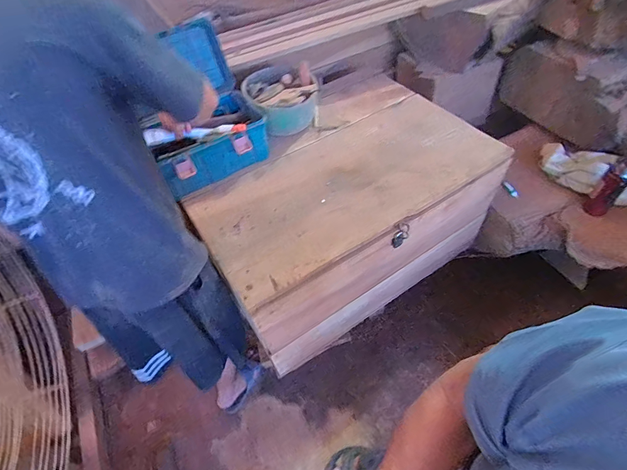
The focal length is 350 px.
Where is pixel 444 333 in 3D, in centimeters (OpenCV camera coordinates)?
(59.0, 44.5, 157.6)

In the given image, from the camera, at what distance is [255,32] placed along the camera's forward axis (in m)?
1.918

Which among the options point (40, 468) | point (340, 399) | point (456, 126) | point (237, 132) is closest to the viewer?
point (40, 468)

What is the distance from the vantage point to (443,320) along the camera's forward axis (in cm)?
164.2

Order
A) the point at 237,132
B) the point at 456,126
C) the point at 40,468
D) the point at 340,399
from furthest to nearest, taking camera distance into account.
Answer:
the point at 340,399
the point at 456,126
the point at 237,132
the point at 40,468

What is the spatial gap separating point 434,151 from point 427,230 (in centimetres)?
28.1

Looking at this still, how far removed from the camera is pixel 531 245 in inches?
55.27

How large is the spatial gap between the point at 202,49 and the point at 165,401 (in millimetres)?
1350

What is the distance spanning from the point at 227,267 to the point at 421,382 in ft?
3.343

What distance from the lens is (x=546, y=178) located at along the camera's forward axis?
1463 millimetres

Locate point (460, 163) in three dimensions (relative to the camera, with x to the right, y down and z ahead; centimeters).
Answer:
(49.4, -23.9, 117.3)

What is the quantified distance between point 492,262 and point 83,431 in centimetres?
186.2

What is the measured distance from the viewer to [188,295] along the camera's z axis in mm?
879

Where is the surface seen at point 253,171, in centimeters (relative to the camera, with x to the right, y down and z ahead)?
(-20.4, -22.0, 122.3)

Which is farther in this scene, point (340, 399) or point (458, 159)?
point (340, 399)

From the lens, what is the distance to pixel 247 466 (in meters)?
1.300

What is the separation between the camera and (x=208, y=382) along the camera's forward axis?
111.4cm

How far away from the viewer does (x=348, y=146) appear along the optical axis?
1.297 metres

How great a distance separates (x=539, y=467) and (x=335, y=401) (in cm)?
134.0

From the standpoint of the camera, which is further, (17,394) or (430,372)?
(430,372)

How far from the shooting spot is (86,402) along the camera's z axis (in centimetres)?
143.9

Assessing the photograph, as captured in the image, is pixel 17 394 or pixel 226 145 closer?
pixel 17 394

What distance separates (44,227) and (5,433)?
0.385m
